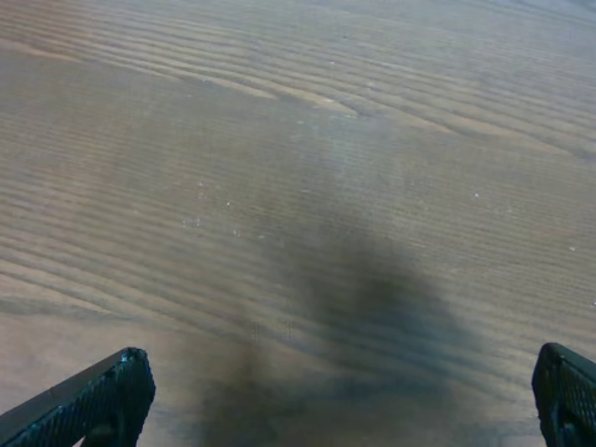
Query: Depth check: is the surface at (327,171) in front of the surface at (185,62) from the camera's point of view?
a. Yes
b. No
Result: a.
Query: Which of the two, the surface at (167,320) or the surface at (179,108), is further from the camera?
a. the surface at (167,320)
b. the surface at (179,108)
Result: b.
Query: Quick check: how far is the surface at (179,108) from the surface at (167,320)?
a. 15.9 cm
b. 9.4 cm
c. 26.9 cm
Result: a.
Query: What's the distance from my viewpoint to the surface at (140,289)?
a. 82.7 cm
b. 42.4 cm
c. 11.1 cm
d. 21.7 cm
Result: d.
Query: Q: distance between the surface at (327,171) and the surface at (539,40)?
a. 26.4 cm
b. 15.0 cm
Result: a.
Query: Can you measure the surface at (337,29) to the surface at (185,62)?
a. 4.5 cm
b. 2.6 cm
c. 7.8 cm
d. 13.5 cm
Result: d.
Query: Please report the distance between the lens and the surface at (337,29).
a. 16.6 cm
b. 35.7 cm
Result: b.
